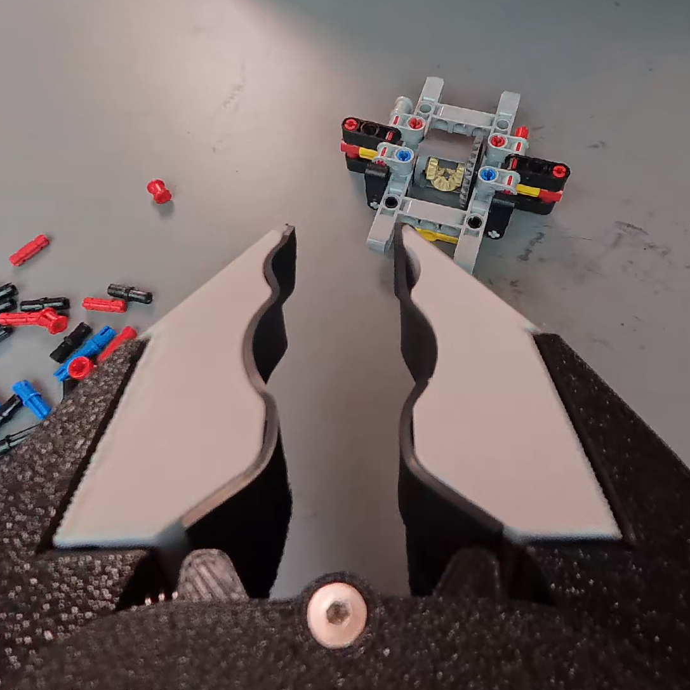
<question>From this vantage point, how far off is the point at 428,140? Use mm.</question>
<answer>194 mm</answer>
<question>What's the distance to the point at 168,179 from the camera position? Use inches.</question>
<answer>8.5 in</answer>
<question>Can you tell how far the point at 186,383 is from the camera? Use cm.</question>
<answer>8.7 cm</answer>
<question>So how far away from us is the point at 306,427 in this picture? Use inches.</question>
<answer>7.0 in</answer>
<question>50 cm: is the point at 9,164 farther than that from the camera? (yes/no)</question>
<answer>No</answer>
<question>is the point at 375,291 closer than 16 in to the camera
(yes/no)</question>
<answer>Yes</answer>
